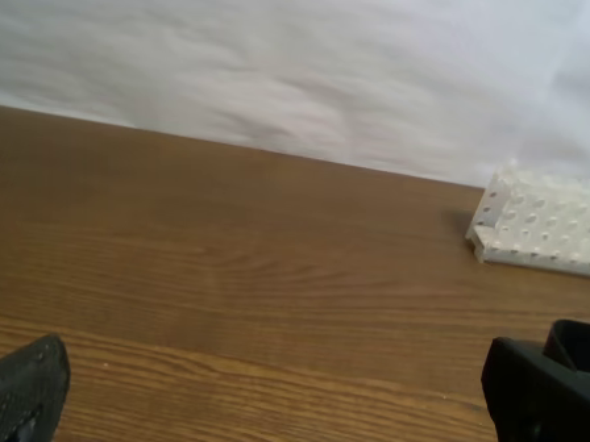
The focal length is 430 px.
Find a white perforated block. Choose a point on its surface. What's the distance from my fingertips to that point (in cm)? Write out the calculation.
Where the fingertips would meet: at (273, 364), depth ≈ 9.6 cm
White perforated block: at (559, 224), depth ≈ 44.3 cm
Forward = object depth − fingertip depth = 44.3 − 9.6 = 34.7 cm
Right of the fingertips ≈ 29.9 cm
Down from the fingertips ≈ -1.7 cm
Straight-line distance = √(forward² + right² + down²) = √(34.7² + 29.9² + (-1.7)²) = 45.8 cm
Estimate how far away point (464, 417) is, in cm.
29.2
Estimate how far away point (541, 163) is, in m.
0.610
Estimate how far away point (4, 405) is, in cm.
7.8
